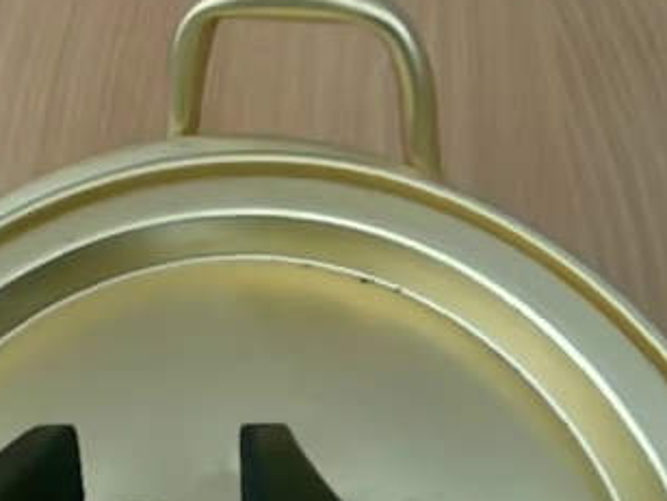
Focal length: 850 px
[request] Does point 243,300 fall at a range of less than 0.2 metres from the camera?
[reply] yes
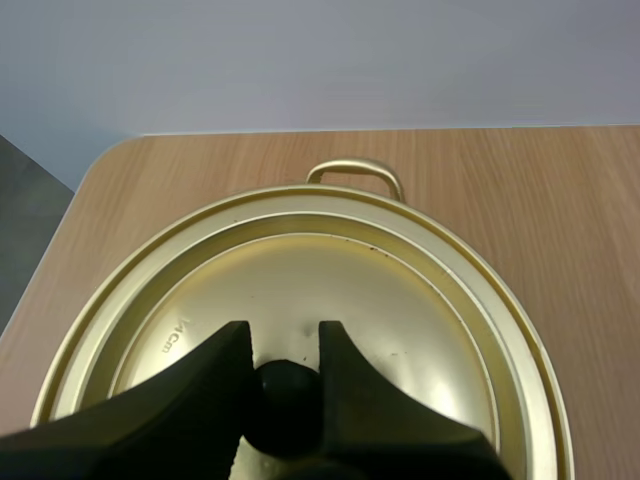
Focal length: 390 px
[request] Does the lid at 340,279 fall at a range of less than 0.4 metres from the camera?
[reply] yes
